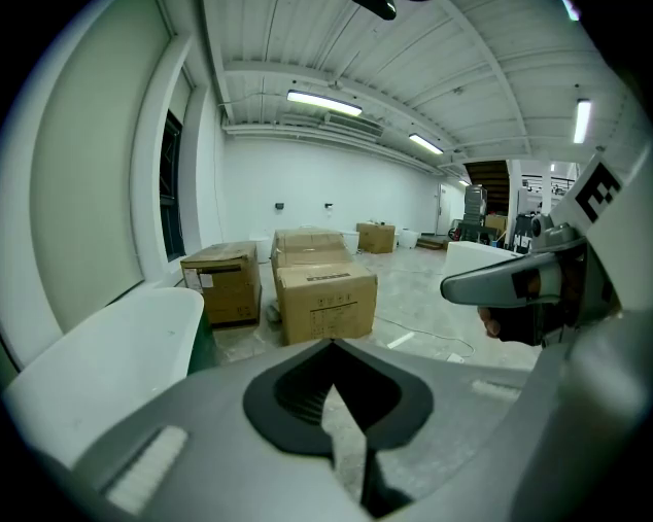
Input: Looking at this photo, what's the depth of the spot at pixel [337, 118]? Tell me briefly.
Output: The camera sees the spot at pixel [337, 118] at a depth of 218.5 centimeters.
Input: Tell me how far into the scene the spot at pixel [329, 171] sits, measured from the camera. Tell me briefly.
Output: From the lens, the spot at pixel [329, 171] is about 308.1 centimeters away.
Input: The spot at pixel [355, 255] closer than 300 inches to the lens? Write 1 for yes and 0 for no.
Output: 1
